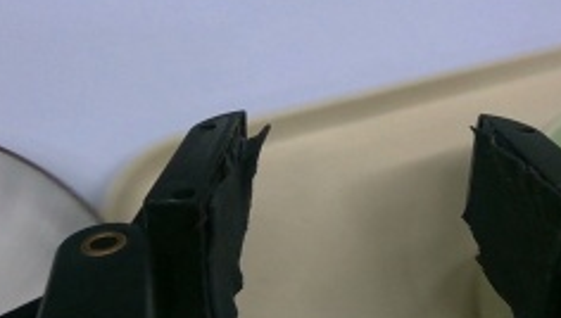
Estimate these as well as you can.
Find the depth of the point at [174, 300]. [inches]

Approximately 3.1 in.

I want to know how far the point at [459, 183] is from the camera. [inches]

Estimated at 8.4 in.

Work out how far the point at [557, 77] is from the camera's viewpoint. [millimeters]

257 mm from the camera.

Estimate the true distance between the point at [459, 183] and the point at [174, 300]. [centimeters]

16.2 cm

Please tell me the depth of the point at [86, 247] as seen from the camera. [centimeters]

Estimated at 7.2 cm.

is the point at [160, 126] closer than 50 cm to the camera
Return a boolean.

true

